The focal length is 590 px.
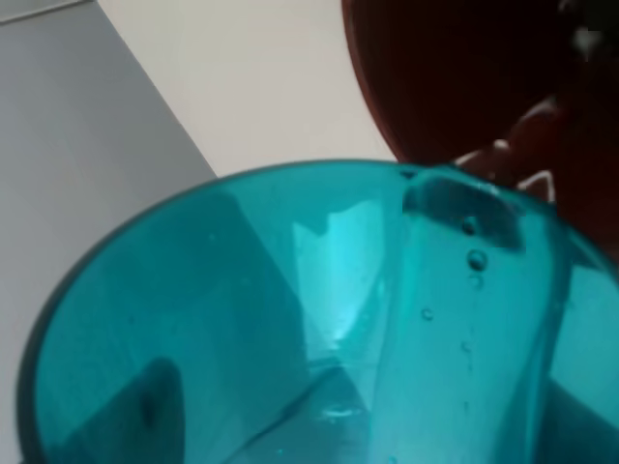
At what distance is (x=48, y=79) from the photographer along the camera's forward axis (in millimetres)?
497

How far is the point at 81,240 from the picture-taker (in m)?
0.470

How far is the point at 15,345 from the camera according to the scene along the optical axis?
431 millimetres

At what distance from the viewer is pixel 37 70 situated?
49.6 centimetres

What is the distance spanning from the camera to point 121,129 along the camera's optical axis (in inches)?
20.08

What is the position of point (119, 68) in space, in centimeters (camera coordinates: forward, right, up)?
(52.5, -16.7, 14.2)

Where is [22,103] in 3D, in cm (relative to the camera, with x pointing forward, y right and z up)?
(48.3, -23.2, 10.2)

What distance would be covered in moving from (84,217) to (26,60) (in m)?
0.143

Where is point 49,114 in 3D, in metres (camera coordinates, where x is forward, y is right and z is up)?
(0.489, -0.213, 0.094)

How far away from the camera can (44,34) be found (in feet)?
1.664

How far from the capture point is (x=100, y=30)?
1.733 ft

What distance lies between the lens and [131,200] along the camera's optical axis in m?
0.495

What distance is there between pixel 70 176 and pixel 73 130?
0.133 ft

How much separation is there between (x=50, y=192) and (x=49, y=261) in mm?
56

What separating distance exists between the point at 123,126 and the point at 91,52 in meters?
0.072

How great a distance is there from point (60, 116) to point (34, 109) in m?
0.020

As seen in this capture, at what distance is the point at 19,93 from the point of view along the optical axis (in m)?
0.485
